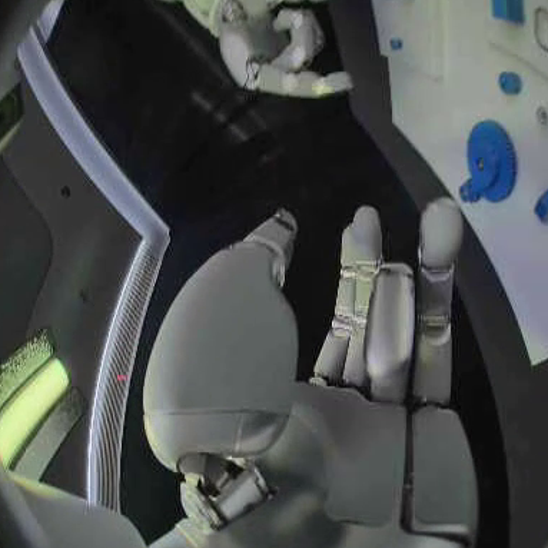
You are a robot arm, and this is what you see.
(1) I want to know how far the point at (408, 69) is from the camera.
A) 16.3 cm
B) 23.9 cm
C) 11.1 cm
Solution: A
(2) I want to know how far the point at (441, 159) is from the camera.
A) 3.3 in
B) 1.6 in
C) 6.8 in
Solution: C
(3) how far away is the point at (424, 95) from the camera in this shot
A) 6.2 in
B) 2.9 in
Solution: A
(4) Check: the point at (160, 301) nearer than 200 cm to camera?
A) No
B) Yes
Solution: B
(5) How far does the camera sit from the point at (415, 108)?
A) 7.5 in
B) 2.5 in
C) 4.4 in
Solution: A
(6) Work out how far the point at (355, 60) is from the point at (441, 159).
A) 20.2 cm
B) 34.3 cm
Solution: B
